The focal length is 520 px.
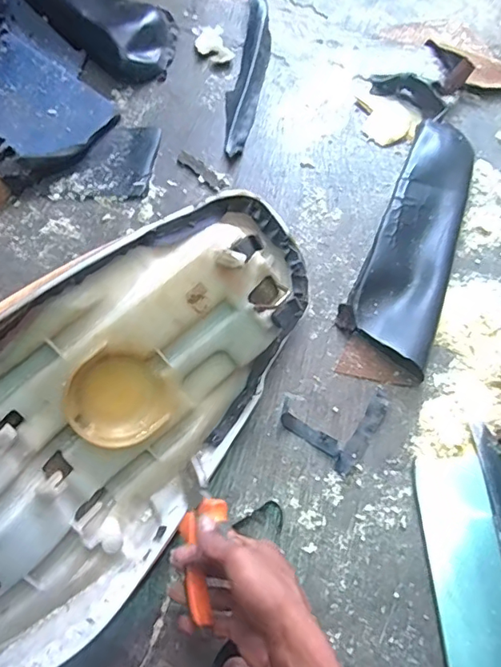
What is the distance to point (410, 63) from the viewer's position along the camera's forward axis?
790 millimetres

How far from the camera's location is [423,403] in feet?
1.967

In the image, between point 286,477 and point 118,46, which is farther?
point 118,46

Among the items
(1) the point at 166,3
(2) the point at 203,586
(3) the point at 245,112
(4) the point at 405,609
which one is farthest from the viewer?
(1) the point at 166,3

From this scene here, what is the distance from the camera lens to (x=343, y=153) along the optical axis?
28.86 inches

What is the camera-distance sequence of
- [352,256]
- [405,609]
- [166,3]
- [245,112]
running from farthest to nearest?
1. [166,3]
2. [245,112]
3. [352,256]
4. [405,609]

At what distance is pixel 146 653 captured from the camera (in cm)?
50.6

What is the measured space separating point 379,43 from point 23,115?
21.49 inches

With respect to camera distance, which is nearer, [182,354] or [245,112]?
[182,354]

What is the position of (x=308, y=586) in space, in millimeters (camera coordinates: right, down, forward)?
(60, 260, 529)

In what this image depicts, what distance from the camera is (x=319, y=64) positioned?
79.3cm

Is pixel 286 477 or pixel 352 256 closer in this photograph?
pixel 286 477

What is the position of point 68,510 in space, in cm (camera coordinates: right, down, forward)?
(-16.9, 16.4, 47.8)

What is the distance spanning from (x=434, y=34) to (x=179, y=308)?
2.773 ft

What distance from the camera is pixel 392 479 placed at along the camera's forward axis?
57.1 cm

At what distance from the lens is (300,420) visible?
591mm

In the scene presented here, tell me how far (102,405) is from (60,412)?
0.040 metres

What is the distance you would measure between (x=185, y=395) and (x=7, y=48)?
591mm

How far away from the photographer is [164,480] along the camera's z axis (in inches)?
21.11

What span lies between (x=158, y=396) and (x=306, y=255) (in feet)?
0.923

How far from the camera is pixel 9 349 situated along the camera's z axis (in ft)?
1.474

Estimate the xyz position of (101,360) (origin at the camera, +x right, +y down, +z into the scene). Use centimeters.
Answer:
(-14.0, 2.5, 48.3)

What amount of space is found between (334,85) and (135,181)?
334 mm
